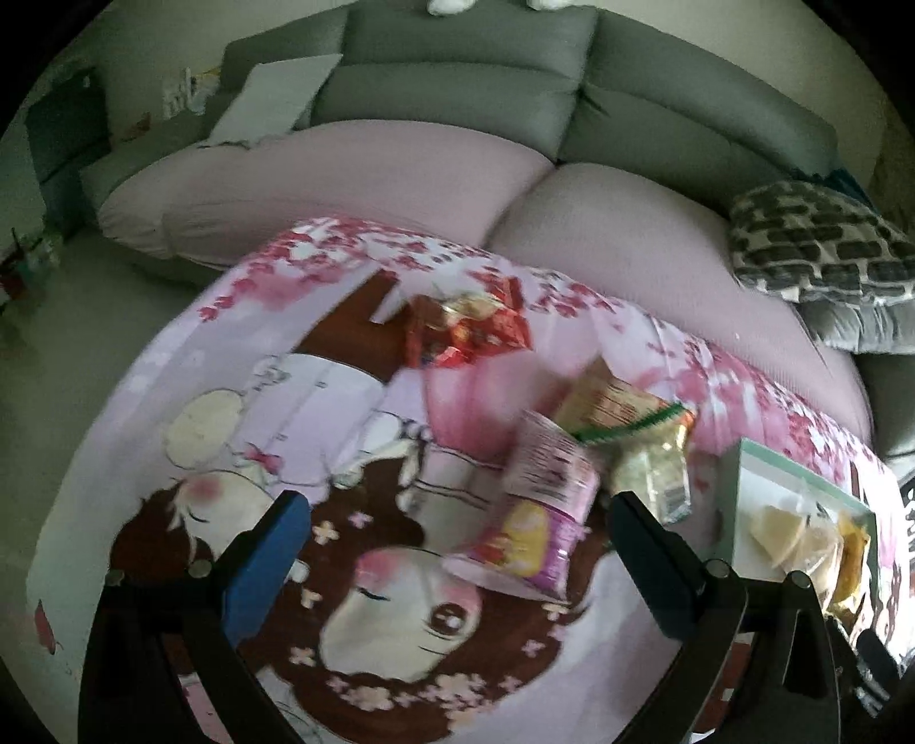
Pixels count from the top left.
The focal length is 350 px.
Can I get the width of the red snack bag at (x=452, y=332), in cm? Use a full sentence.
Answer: The true width of the red snack bag at (x=452, y=332) is 4.7 centimetres.
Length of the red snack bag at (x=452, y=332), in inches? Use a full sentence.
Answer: At its longest, the red snack bag at (x=452, y=332) measures roughly 3.2 inches.
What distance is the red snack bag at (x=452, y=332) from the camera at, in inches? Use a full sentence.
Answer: In this image, the depth of the red snack bag at (x=452, y=332) is roughly 8.9 inches.
